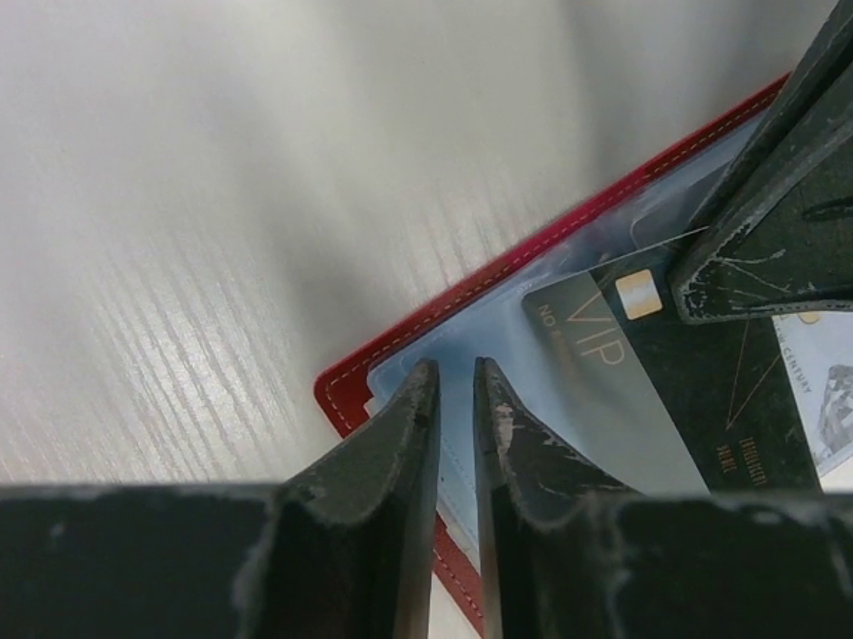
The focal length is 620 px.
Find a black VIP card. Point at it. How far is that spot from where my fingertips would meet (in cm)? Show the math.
Where the fingertips would meet: at (454, 374), depth ~ 14.9 cm
Black VIP card: at (612, 328), depth ~ 14.9 cm
Ahead = object depth - fingertip depth = 14.9 - 14.9 = 0.0 cm
Right of the fingertips ~ 3.8 cm
Down from the fingertips ~ -1.1 cm
Straight-line distance = sqrt(ahead**2 + right**2 + down**2) = sqrt(0.0**2 + 3.8**2 + (-1.1)**2) = 4.0 cm
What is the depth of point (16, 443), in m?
0.139
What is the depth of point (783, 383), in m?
0.154
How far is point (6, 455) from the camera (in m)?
0.139
